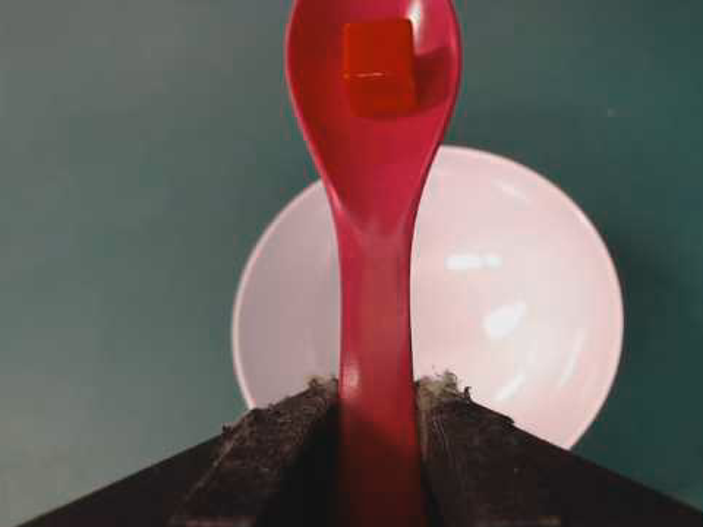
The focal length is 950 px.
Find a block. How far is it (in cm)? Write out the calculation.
Location: (378, 65)
Edges: (341, 72), (414, 66)
Apparent span = sqrt((414 - 341)^2 + (72 - 66)^2) = 73 px
True span ≈ 1.3 cm
Distance = focal length * true span / apparent span = 950 * 1.3 / 73 = 16.9 cm
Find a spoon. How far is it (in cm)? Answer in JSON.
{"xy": [375, 220], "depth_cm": 16.8}
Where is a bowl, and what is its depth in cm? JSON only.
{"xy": [542, 315], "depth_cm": 42.3}
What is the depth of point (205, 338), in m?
0.469
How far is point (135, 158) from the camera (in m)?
0.517
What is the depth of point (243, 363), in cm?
38.3
